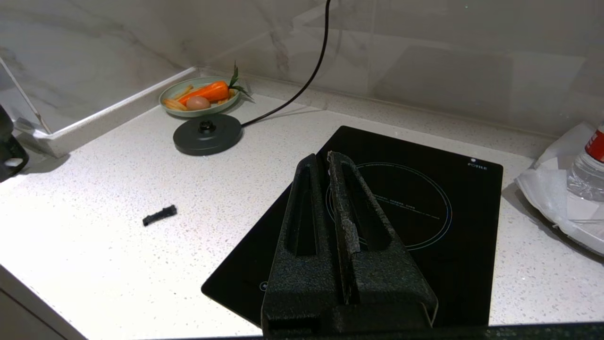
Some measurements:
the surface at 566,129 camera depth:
51cm
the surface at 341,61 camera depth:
65cm
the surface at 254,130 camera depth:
66cm
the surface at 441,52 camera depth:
54cm
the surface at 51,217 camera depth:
48cm
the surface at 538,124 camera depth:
53cm
